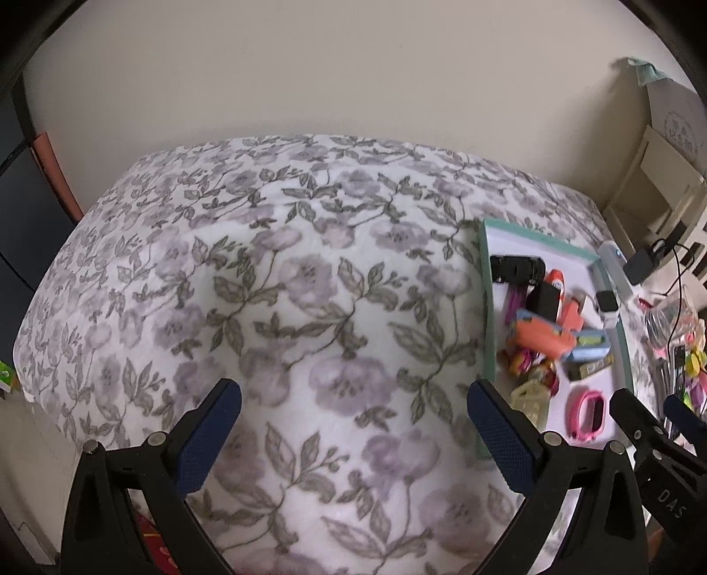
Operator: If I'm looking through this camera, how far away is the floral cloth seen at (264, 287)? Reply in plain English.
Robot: That's 29.7 cm.
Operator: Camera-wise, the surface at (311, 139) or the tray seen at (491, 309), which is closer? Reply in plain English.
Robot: The tray seen at (491, 309) is closer.
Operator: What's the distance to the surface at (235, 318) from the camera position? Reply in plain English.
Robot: 27.7 cm from the camera.
